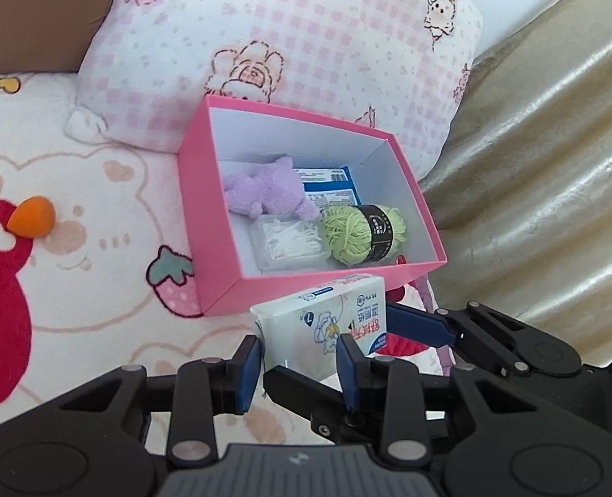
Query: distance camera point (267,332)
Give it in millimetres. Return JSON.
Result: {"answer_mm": 146}
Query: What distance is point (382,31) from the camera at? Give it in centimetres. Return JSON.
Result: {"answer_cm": 46.1}
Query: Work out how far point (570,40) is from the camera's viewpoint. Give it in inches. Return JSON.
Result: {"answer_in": 22.1}
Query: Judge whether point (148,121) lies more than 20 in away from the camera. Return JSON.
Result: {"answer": false}
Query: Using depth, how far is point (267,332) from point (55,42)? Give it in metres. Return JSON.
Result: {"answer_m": 0.441}
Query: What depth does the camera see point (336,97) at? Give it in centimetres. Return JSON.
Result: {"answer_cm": 49.0}
